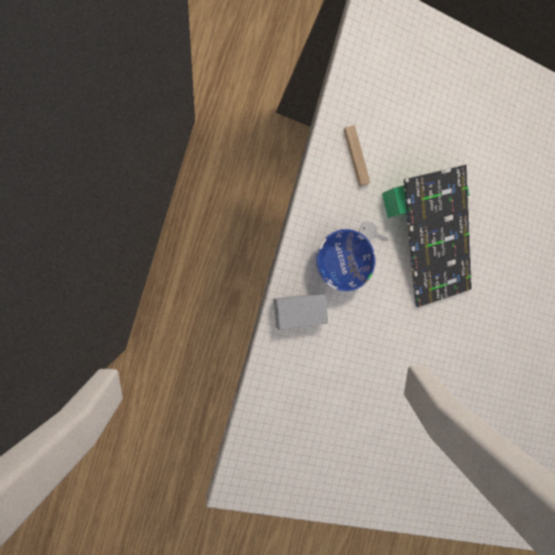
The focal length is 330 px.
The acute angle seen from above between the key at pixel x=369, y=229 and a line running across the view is 22°.
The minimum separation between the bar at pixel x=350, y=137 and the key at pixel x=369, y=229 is 5 centimeters.
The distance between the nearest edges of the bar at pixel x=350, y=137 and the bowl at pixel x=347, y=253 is 8 centimeters.
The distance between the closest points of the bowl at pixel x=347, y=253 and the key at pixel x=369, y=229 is 2 centimeters.
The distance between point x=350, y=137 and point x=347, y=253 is 17 centimeters.
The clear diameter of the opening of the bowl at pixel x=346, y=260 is 8 centimeters.
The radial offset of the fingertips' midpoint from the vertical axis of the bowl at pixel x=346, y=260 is 19 centimeters.
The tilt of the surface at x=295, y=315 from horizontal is 0°.
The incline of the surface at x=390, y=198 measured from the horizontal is 89°.
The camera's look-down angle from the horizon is 78°.
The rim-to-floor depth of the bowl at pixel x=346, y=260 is 3 centimeters.
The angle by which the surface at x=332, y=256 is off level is 0°.
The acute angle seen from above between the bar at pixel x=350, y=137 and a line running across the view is 73°.
